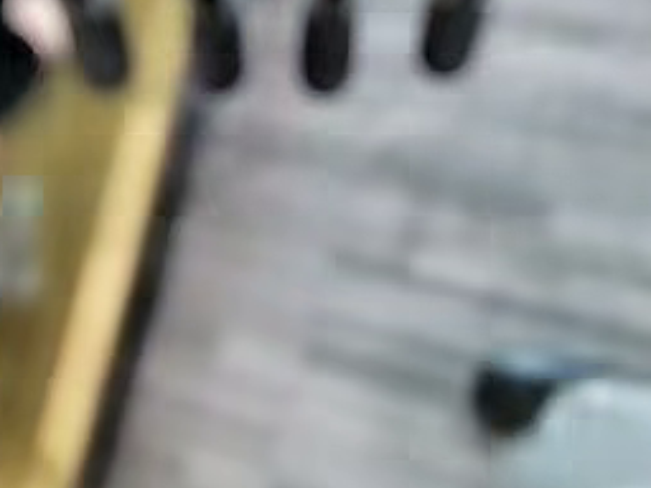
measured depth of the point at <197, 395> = 0.68 m
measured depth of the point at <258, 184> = 0.69 m
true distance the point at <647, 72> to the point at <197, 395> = 0.44 m
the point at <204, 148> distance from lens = 0.70 m
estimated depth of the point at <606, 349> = 0.61 m
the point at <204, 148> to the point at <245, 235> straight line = 0.09 m
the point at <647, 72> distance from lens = 0.62 m
